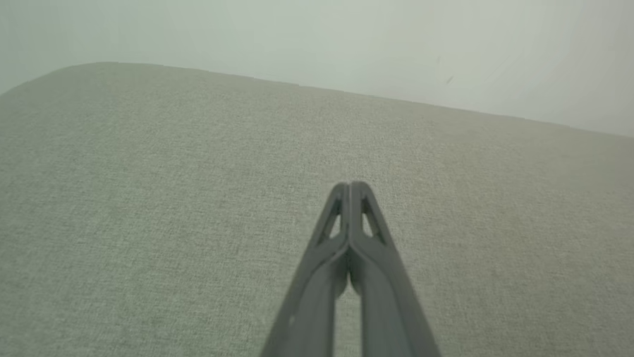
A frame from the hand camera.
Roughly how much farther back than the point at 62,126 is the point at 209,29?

Approximately 299 millimetres

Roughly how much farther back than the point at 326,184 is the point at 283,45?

Approximately 350 millimetres

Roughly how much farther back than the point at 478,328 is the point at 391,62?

Approximately 436 millimetres

